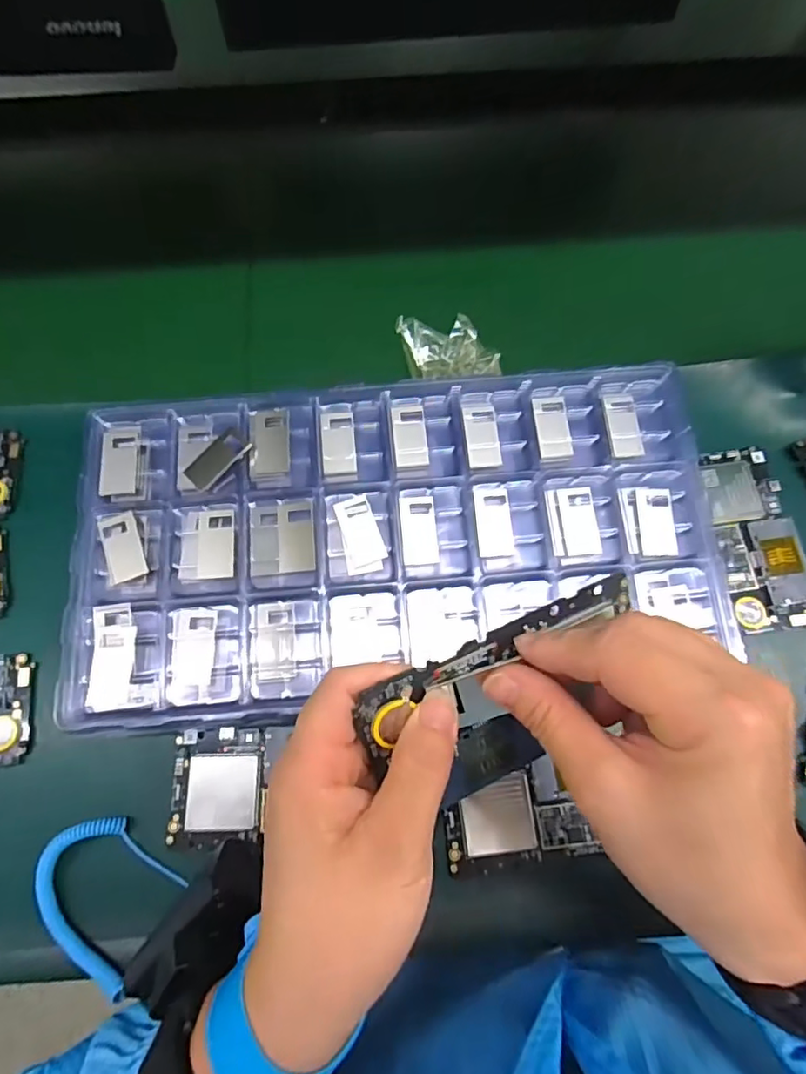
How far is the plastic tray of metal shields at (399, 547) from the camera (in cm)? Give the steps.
Edge pixels: (73, 573), (712, 521)
Physical span ≈ 40.7 cm
Span in pixels = √((712 - 73)² + (573 - 521)²) = 641 px
Focal length ≈ 570 px
Distance from the camera = focal length × physical span / span in pixels = 570 × 40.7 / 641 = 36.2 cm
